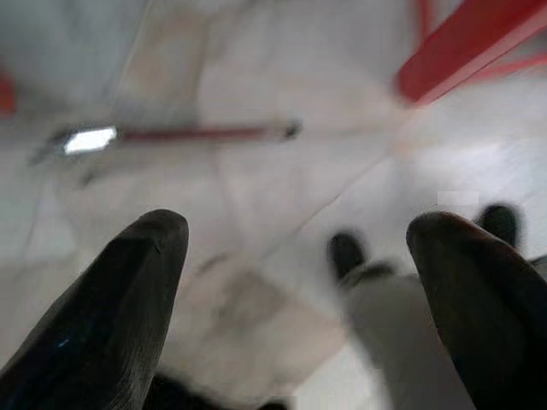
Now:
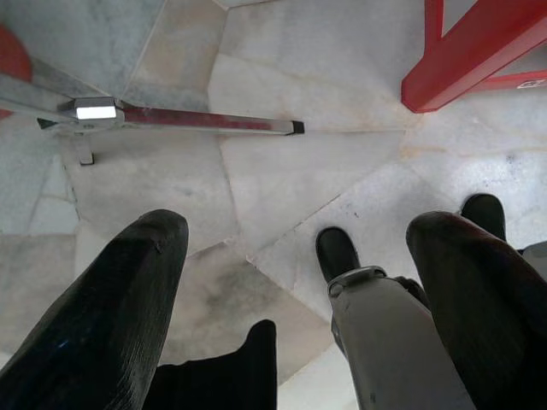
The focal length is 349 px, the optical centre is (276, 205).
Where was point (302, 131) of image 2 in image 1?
[296, 135]
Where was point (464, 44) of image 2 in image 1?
[454, 39]
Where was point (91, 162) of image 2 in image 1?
[85, 183]
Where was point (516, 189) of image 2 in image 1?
[513, 175]
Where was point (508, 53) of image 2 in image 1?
[500, 45]
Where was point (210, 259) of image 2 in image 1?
[214, 270]
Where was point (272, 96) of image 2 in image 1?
[262, 102]
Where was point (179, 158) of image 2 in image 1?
[173, 171]
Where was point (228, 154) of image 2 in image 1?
[224, 163]
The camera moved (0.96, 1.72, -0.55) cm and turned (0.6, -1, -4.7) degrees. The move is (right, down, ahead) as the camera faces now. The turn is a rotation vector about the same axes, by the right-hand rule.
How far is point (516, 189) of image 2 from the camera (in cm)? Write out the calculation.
In image 1: (513, 175)
Lens distortion: small
Corrected for the turn = (513, 175) rotated by (-0.6, 1, 4.7) degrees = (523, 198)
Parallax in y = 198 − 189 = 9 px, too small to triangulate
Depth by eye ≈ 61.4 cm
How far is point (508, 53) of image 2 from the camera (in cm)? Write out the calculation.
In image 1: (500, 45)
Lens distortion: small
Corrected for the turn = (500, 45) rotated by (-0.6, 1, 4.7) degrees = (520, 67)
Parallax in y = 67 − 53 = 14 px
Pixels from centre = 67 − 205 = -138 px
Depth = (focal length × move down − pixels from centre × move ahead) ÷ parallax = (349 × 1.72 − (-138) × (-0.55)) ÷ 14 = (600.28 − 75.9) ÷ 14 = 524.38 ÷ 14 = 37.5 cm
